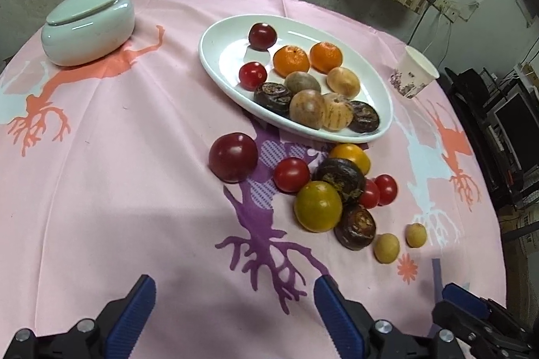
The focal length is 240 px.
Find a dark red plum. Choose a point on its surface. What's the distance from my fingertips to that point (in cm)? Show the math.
Where the fingertips would meet: at (233, 275), depth ~ 13.1 cm
Dark red plum: at (233, 156), depth ~ 18.0 cm
Ahead = object depth - fingertip depth = 18.0 - 13.1 = 4.9 cm
Right of the fingertips ~ 0.0 cm
Down from the fingertips ~ -7.7 cm
Total distance = sqrt(ahead**2 + right**2 + down**2) = sqrt(4.9**2 + 0.0**2 + (-7.7)**2) = 9.1 cm
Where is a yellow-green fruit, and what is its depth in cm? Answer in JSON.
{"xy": [317, 207], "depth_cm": 17.6}
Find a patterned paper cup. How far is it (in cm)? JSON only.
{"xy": [413, 73], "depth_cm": 25.1}
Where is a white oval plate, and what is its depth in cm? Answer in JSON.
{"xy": [222, 33], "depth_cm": 25.5}
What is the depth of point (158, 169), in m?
0.197
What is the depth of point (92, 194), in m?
0.179
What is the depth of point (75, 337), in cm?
6.2
